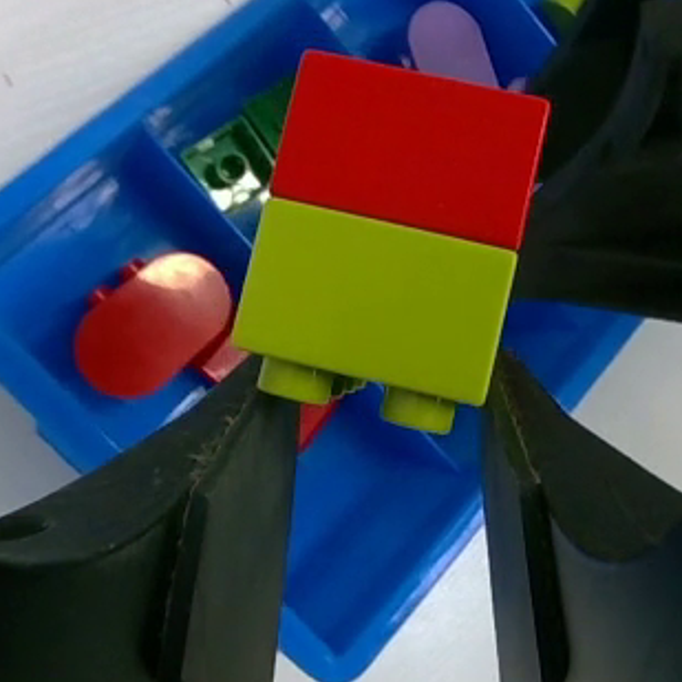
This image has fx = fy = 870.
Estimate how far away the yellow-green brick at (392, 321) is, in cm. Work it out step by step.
True size ~ 3.2 cm
Endpoints: (243, 287), (496, 346)
Size in the image = sqrt((496 - 243)**2 + (346 - 287)**2) = 260 px
Distance from the camera = focal length * true size / size in the image = 870 * 3.2 / 260 = 10.7 cm
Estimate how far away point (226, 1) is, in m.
0.389
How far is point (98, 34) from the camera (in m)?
0.364
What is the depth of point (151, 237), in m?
0.358
